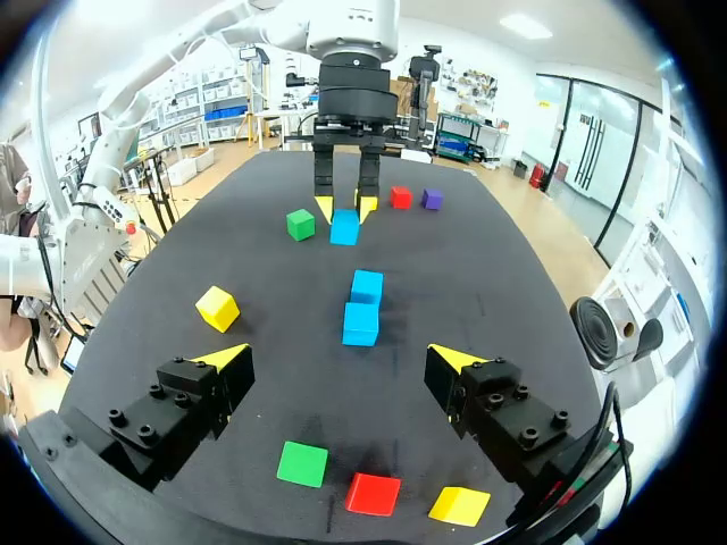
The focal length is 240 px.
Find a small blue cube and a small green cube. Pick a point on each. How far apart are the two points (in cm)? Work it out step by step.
Small blue cube: pixel (359, 317), depth: about 21.1 cm
Small green cube: pixel (301, 221), depth: about 31.9 cm
Offset in the image plane: about 12.7 cm
Depth offset = 31.9 - 21.1 = 10.8 cm
Total distance = sqrt(offset in the image plane^2 + depth offset^2) = sqrt(12.7^2 + 10.8^2) = 16.7 cm
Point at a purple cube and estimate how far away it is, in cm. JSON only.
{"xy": [433, 199], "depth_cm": 42.0}
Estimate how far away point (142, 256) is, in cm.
138.1
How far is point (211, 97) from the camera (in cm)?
318.0
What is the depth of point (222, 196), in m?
0.434
